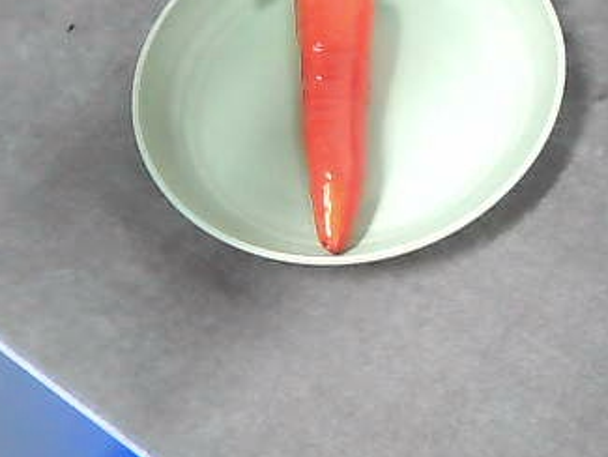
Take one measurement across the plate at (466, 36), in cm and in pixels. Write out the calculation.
Actual span: about 19.5 cm
Edges: (144, 160), (558, 27)
Apparent span = sqrt((558 - 144)^2 + (160 - 27)^2) = 435 px
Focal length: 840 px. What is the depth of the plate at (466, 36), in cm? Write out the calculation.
Distance = focal length * actual span / apparent span = 840 * 19.5 / 435 = 37.7 cm
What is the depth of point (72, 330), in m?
0.384
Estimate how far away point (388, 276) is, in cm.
37.3
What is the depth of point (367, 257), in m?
0.356
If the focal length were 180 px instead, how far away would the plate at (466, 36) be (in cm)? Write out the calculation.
Distance = focal length * actual span / apparent span = 180 * 19.5 / 435 = 8.1 cm
